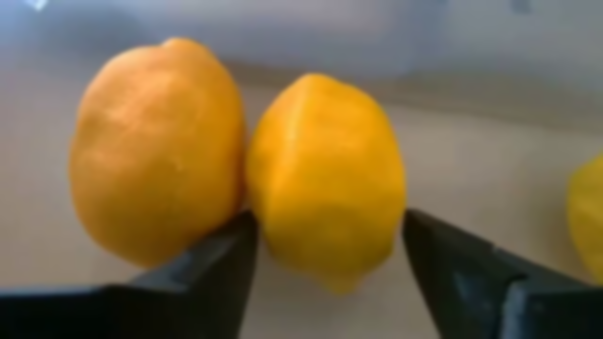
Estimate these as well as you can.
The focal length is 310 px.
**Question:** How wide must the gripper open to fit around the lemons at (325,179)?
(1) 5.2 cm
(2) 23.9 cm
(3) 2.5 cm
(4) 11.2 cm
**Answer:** 1

